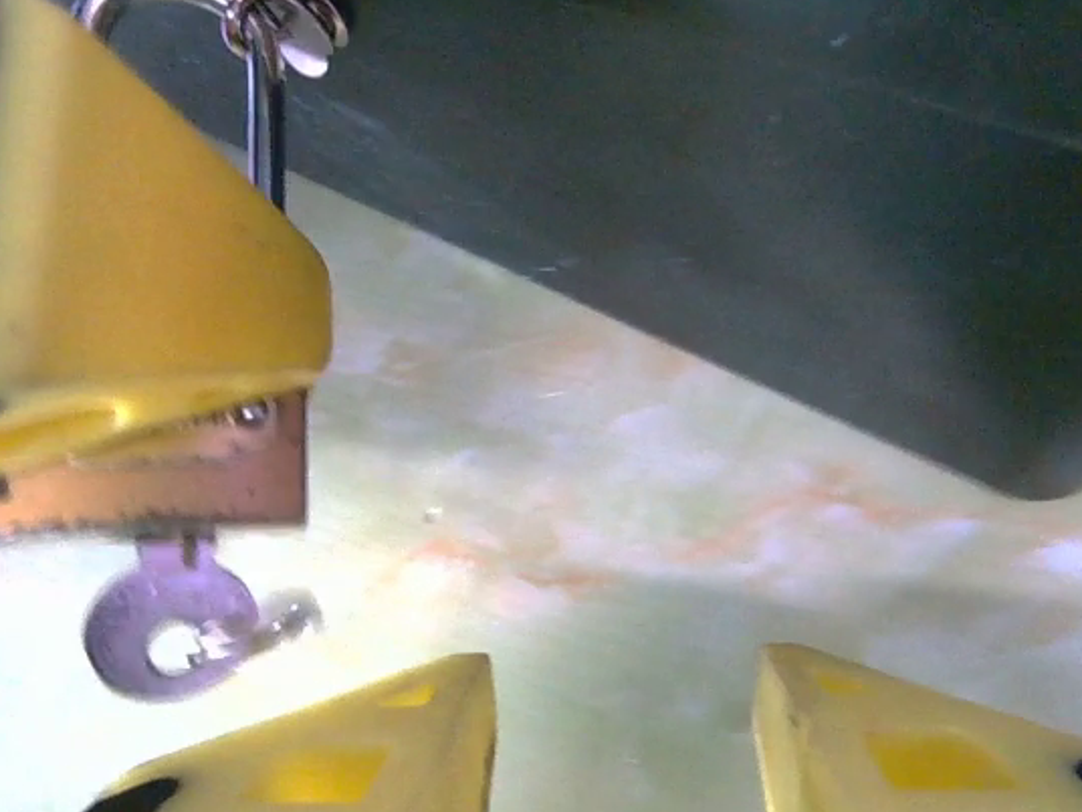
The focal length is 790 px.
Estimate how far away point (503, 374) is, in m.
0.142
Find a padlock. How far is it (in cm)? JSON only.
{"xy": [150, 469], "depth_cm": 7.8}
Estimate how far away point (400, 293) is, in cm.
15.5
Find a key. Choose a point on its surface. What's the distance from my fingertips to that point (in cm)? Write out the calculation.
Where the fingertips would meet: at (624, 687), depth ~ 9.3 cm
Key: at (170, 625), depth ~ 8.7 cm
Forward = object depth - fingertip depth = 8.7 - 9.3 = -0.6 cm
Right of the fingertips ~ -5.1 cm
Down from the fingertips ~ -0.9 cm
Straight-line distance = sqrt(forward**2 + right**2 + down**2) = sqrt((-0.6)**2 + (-5.1)**2 + (-0.9)**2) = 5.2 cm
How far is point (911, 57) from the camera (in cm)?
6.0
